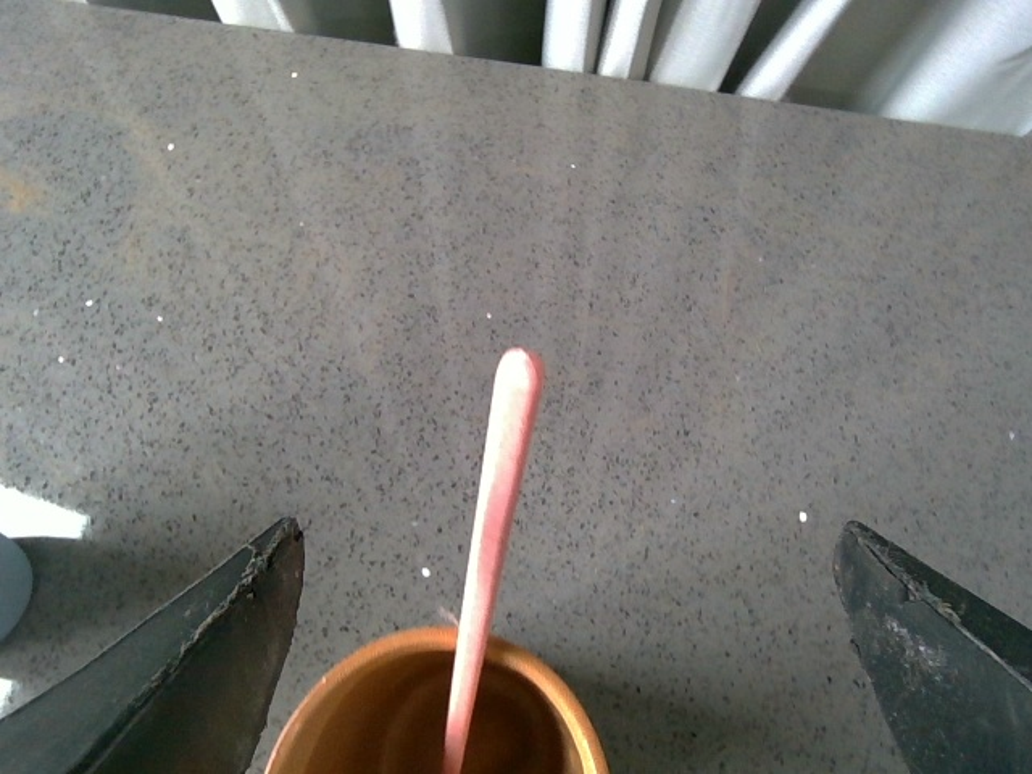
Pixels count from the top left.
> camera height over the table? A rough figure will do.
30cm
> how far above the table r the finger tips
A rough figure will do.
20cm
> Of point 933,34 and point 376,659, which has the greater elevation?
point 376,659
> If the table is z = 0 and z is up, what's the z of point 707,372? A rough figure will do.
0cm
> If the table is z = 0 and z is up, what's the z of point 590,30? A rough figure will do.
3cm
